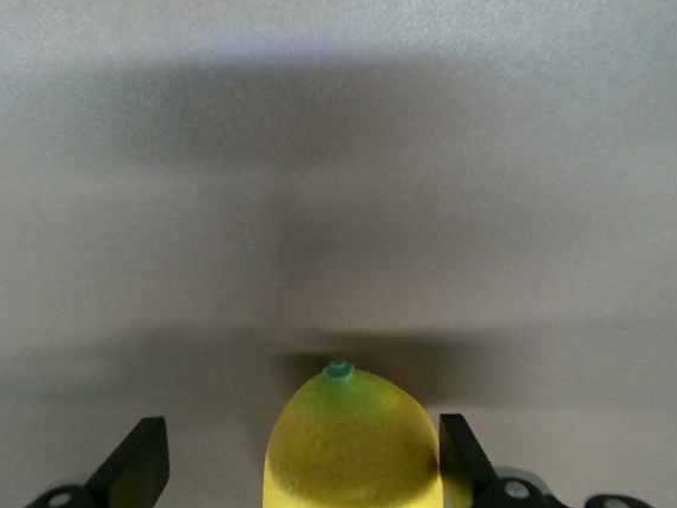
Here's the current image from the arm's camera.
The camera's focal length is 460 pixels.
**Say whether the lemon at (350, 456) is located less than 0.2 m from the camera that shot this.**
yes

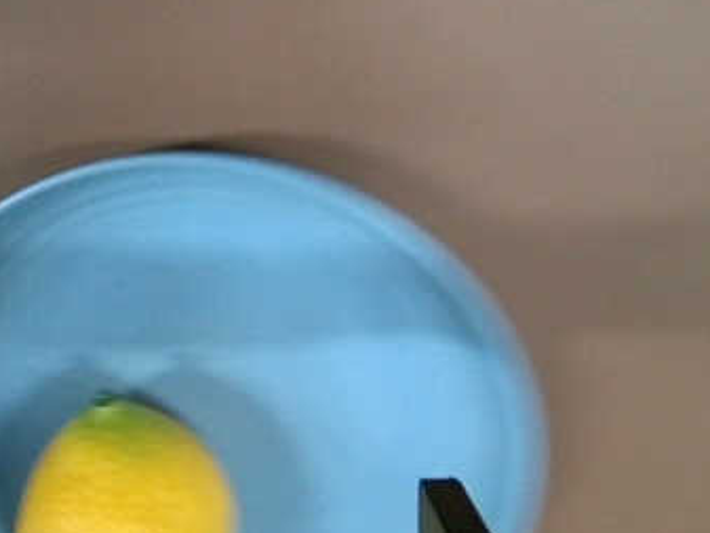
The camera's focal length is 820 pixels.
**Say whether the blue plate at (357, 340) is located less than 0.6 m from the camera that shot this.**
yes

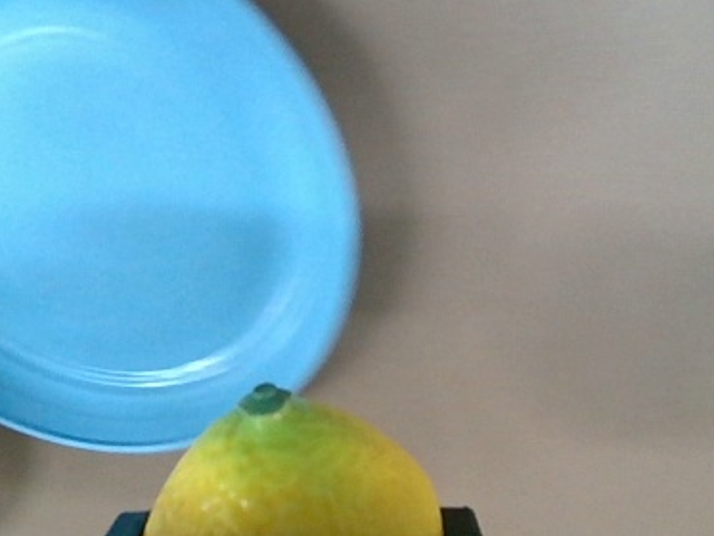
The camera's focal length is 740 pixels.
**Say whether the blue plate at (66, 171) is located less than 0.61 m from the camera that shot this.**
yes

